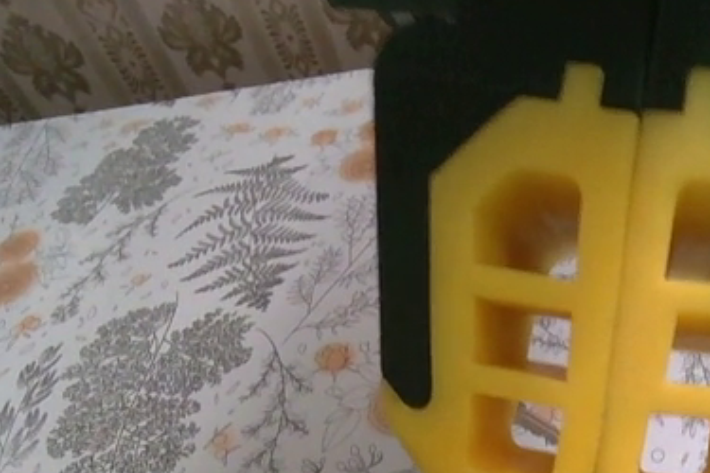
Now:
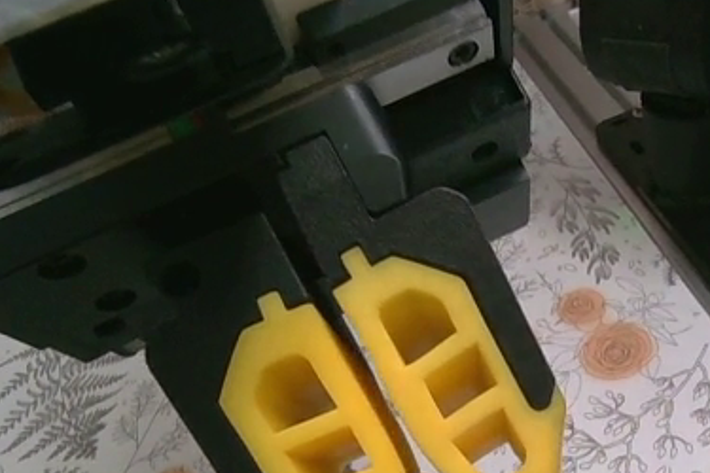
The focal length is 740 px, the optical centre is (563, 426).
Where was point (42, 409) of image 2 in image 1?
[228, 247]
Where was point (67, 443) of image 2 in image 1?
[242, 288]
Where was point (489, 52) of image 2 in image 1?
moved
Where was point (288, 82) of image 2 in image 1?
out of view
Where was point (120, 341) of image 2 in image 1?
moved
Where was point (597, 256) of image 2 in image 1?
out of view
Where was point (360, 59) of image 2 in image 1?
out of view
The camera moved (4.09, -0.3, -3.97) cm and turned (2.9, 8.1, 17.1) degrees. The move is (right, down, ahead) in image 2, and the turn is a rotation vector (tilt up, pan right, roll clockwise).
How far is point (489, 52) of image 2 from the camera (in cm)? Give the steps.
Match in image 1: it moved, so can't triangulate
Depth ≈ 13.1 cm
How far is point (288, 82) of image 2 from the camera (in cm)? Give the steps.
Match in image 1: out of view, so can't triangulate
Depth ≈ 11.1 cm
